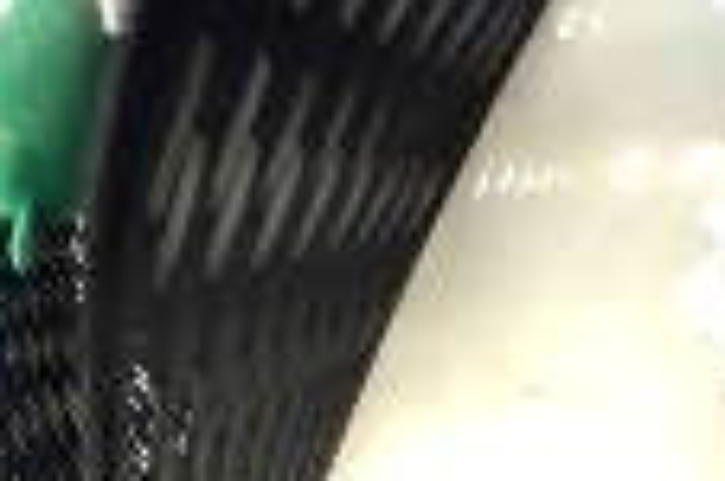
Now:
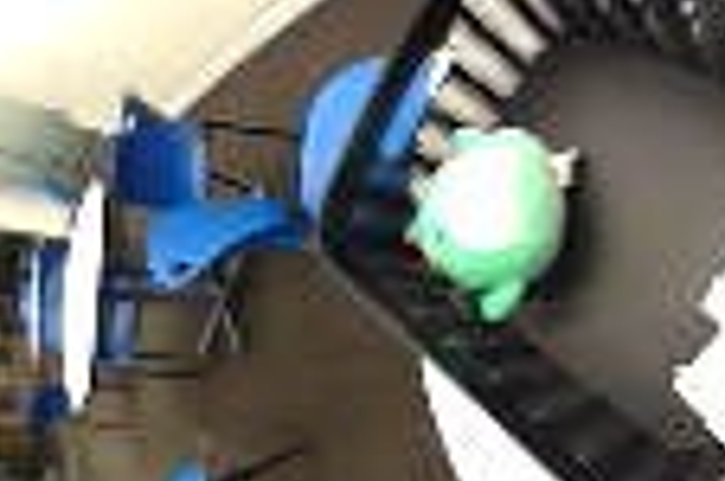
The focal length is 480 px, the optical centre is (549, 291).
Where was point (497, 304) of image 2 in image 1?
[28, 245]
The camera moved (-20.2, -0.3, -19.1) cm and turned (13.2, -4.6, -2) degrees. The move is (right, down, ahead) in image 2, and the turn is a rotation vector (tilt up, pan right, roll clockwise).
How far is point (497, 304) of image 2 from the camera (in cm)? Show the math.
In image 1: (28, 245)
Lens distortion: too large to triangulate
Depth by eye ≈ 37.1 cm
